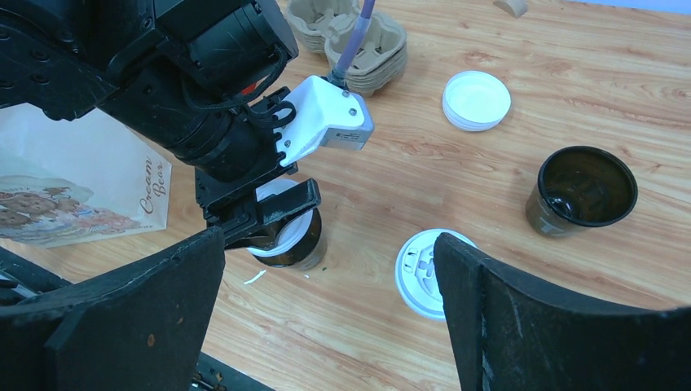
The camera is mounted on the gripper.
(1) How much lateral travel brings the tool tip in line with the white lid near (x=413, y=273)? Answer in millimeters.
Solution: right: 75 millimeters
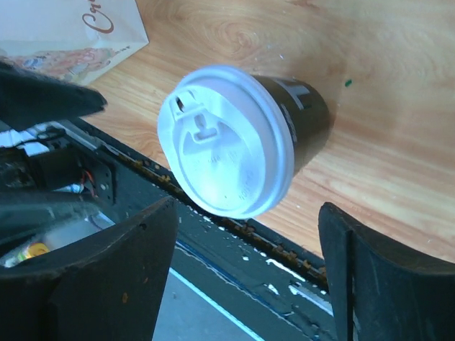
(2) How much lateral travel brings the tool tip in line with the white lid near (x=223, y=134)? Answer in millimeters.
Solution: left: 13 millimeters
